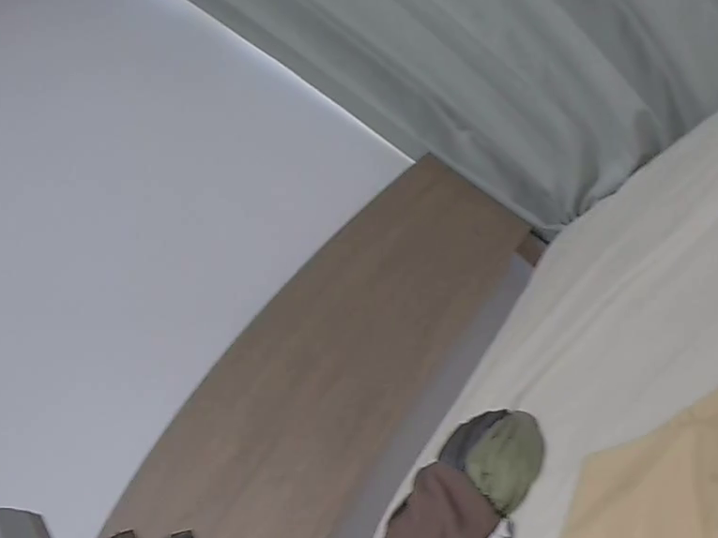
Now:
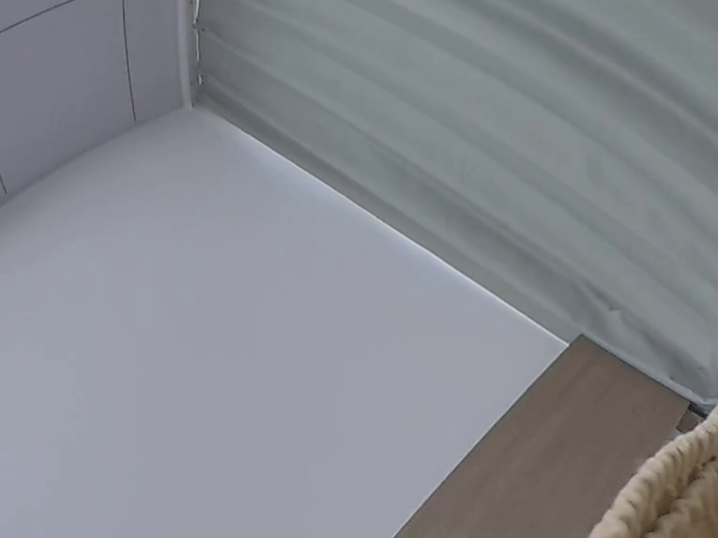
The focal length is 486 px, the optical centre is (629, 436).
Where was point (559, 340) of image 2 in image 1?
[406, 157]
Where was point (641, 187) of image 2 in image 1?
[502, 7]
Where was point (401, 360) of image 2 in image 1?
[242, 171]
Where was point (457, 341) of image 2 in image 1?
[301, 153]
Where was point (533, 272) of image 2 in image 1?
[385, 86]
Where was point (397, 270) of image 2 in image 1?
[244, 81]
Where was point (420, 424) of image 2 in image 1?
[259, 234]
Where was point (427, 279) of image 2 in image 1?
[275, 91]
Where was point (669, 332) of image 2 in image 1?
[517, 155]
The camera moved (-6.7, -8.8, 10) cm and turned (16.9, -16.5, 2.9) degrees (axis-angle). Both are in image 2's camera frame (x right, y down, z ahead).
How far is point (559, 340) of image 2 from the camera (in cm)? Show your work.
In image 1: (406, 157)
Lens distortion: too large to triangulate
Depth by eye ≈ 146.6 cm
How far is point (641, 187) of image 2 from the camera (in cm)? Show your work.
In image 1: (502, 7)
Lens distortion: too large to triangulate
Depth by eye ≈ 109.7 cm
